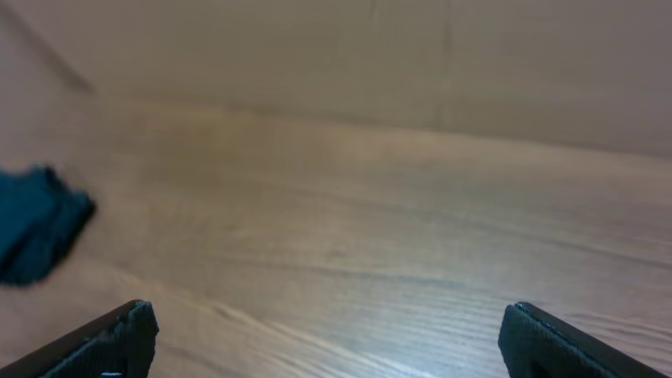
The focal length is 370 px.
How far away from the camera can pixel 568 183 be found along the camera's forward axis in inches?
21.17

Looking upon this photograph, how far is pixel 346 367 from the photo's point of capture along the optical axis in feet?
1.512

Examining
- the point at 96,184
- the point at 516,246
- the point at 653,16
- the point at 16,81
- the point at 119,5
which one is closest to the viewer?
the point at 653,16

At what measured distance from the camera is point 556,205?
524 millimetres

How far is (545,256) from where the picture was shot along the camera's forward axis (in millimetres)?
489

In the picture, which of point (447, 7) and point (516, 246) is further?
point (516, 246)

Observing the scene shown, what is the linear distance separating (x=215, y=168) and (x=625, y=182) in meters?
0.650

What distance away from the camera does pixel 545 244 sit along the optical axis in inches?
19.56

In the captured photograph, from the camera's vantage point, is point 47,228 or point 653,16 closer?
point 653,16

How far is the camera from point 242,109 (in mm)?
763

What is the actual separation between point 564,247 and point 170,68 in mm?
753

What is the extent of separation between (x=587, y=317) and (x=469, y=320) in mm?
133

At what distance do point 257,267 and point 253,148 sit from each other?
241mm

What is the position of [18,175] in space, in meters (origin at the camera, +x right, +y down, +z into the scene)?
(-0.585, -0.024, 0.664)

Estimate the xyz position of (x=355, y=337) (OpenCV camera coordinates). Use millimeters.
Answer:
(25, 190, 478)

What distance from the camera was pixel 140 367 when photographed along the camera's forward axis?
8.8 centimetres

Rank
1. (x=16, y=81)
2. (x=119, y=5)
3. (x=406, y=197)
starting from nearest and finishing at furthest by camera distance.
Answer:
(x=406, y=197) → (x=119, y=5) → (x=16, y=81)

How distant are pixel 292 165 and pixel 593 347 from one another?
23.76 inches

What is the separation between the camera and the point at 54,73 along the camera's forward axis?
0.893m

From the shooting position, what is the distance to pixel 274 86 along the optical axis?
2.236 ft

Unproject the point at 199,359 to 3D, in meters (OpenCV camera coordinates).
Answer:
(-0.185, 0.231, 0.499)

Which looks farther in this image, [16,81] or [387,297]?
[16,81]

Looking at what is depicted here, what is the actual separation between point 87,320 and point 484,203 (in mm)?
629
